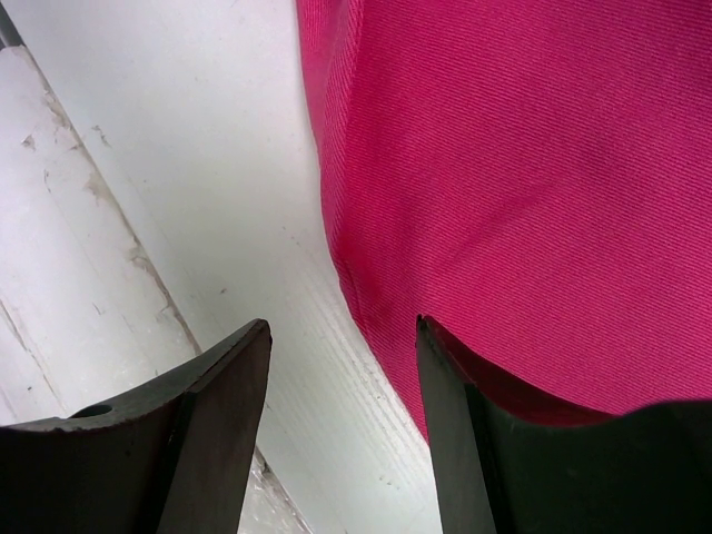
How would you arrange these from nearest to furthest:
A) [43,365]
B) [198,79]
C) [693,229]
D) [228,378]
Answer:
[228,378] < [693,229] < [198,79] < [43,365]

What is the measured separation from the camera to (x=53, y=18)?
222 millimetres

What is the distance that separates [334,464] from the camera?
0.218 meters

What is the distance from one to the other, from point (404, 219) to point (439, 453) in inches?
4.02

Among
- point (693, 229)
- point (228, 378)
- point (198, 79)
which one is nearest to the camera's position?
point (228, 378)

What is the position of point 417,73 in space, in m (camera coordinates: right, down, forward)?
(0.024, -0.080, 0.179)

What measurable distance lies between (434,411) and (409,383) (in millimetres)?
84

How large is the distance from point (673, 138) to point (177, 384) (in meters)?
0.187

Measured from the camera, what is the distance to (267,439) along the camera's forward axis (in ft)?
0.737

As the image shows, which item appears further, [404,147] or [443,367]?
[404,147]

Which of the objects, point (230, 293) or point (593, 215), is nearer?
point (593, 215)

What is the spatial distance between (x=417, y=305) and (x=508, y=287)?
1.53 inches

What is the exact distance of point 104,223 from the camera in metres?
0.228

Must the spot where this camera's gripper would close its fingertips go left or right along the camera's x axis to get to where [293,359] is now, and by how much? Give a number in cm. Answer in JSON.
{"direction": "left", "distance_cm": 2.7}

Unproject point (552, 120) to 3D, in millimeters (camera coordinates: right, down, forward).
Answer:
(76, -59, 171)

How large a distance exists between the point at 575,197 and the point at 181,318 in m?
0.192

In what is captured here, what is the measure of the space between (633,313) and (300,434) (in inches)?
6.32

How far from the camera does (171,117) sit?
0.213 metres

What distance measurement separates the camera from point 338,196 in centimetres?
18.8

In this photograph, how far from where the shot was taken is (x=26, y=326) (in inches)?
9.74

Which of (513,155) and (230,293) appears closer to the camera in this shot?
(513,155)

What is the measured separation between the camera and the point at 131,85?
0.216 meters

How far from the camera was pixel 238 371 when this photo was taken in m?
0.109

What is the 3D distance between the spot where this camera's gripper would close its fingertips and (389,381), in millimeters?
62

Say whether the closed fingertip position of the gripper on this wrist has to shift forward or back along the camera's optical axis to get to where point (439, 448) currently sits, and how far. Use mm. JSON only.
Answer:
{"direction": "back", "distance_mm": 41}

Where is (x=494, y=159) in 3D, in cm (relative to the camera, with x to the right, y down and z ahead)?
(5.6, -4.5, 17.9)

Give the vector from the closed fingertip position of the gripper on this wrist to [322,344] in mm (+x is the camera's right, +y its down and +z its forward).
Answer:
(-12, 16, 62)
